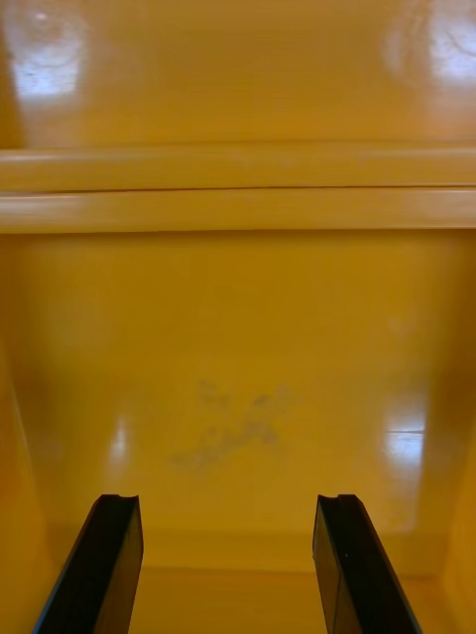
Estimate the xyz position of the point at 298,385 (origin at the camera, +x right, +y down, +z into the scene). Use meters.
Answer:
(0.044, 0.044, 0.247)

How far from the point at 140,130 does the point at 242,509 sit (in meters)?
0.256

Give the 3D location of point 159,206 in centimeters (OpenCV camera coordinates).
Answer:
(-2.7, -4.2, 14.9)

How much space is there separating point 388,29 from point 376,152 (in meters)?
0.089

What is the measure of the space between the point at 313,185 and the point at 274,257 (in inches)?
3.06

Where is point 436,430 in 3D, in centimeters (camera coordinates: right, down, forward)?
(13.6, 7.5, 25.5)

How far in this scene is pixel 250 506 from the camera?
0.281 meters

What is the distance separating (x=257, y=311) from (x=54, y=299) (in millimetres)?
122

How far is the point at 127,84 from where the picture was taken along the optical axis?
0.192m

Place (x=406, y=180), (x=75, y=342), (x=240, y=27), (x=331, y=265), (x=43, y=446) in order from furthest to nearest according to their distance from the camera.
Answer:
1. (x=43, y=446)
2. (x=75, y=342)
3. (x=331, y=265)
4. (x=240, y=27)
5. (x=406, y=180)

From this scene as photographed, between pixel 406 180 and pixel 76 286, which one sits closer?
pixel 406 180

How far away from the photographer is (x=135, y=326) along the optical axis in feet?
0.779

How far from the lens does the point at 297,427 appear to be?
0.844ft

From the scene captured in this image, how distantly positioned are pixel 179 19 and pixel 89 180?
0.329 feet

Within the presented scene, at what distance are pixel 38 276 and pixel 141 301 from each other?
0.205ft

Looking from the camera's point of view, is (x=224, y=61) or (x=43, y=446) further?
(x=43, y=446)

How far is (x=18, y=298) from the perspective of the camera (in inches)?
9.25

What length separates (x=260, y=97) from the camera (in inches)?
7.57

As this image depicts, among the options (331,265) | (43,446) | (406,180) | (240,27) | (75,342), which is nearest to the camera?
(406,180)

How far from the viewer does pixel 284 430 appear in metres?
0.258

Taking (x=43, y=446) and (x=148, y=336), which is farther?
(x=43, y=446)

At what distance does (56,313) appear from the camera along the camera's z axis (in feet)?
0.778

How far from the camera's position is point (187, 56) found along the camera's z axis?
0.614 feet
